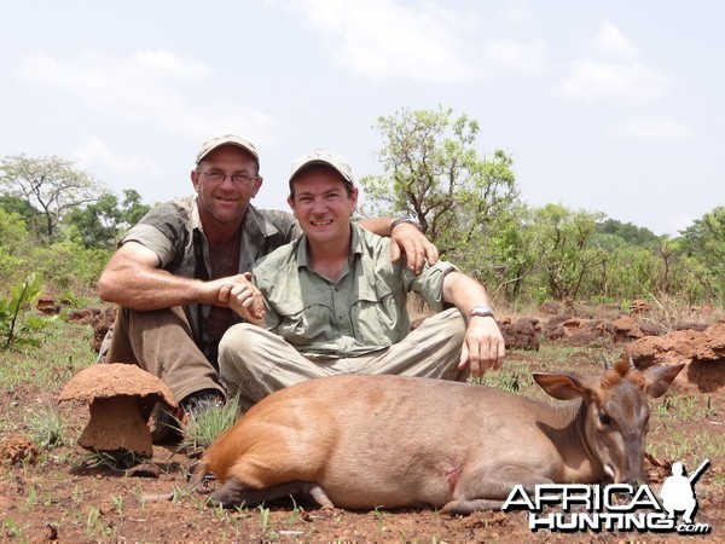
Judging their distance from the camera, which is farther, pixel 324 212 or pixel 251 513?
pixel 324 212

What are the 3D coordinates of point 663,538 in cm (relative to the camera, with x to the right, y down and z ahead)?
(137, 121, 388)

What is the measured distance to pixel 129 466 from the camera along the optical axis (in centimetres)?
523

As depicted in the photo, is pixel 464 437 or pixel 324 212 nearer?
pixel 464 437

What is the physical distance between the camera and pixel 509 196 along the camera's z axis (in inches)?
955

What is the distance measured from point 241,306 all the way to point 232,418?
28.7 inches

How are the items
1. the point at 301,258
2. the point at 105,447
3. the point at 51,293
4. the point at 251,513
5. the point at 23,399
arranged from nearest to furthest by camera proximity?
the point at 251,513
the point at 105,447
the point at 301,258
the point at 23,399
the point at 51,293

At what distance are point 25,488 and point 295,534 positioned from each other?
5.53ft

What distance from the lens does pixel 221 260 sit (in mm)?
6910

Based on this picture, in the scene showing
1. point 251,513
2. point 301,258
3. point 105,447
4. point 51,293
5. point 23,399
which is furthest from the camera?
point 51,293

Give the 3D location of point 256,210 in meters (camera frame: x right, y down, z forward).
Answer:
(-0.88, -0.51, 7.10)

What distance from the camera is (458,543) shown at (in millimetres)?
3836

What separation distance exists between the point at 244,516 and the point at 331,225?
89.3 inches

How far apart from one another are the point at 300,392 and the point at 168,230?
2.39m

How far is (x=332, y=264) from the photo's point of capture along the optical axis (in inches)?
244

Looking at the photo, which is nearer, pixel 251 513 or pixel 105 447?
pixel 251 513

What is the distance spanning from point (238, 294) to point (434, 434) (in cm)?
167

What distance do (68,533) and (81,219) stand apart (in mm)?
41207

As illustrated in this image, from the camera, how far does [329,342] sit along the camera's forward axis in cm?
592

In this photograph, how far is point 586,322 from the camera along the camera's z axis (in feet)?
54.9

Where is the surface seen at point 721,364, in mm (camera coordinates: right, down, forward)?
(3688, 948, 8773)

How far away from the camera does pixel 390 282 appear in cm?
611

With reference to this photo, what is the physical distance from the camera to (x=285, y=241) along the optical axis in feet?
23.4
